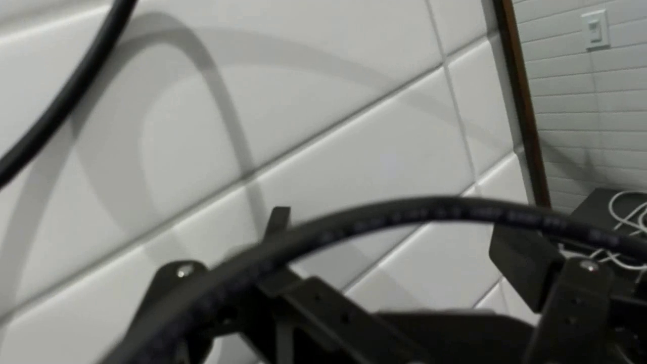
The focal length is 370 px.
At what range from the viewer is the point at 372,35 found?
167 millimetres

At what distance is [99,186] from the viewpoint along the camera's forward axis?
0.122m

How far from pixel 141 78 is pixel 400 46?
0.114 m

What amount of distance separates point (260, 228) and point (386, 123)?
0.255 feet

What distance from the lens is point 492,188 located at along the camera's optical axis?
22.8 centimetres

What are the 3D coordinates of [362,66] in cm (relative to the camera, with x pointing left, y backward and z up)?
(-1.7, -16.6, 5.2)

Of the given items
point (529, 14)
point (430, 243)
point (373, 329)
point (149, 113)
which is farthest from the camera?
point (529, 14)

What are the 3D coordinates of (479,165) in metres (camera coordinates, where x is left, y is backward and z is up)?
(-0.092, -0.219, 0.010)

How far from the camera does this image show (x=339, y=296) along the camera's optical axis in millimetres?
90

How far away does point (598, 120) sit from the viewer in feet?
4.612

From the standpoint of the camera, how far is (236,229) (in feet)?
0.481

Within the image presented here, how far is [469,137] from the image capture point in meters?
0.211

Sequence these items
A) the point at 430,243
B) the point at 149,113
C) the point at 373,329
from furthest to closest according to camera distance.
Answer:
the point at 430,243 > the point at 149,113 > the point at 373,329

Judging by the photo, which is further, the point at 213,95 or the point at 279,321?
the point at 213,95

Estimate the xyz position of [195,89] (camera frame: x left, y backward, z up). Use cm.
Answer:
(4.6, -13.4, 3.3)

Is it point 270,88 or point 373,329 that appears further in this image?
point 270,88

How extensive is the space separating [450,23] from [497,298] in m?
0.176

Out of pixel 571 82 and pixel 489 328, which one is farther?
pixel 571 82

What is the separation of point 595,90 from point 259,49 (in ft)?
5.278

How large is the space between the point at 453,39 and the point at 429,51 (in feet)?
0.060

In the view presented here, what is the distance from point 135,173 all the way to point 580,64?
1.630 meters

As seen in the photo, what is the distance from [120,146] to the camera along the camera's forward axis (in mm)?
124

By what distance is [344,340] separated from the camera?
76 mm
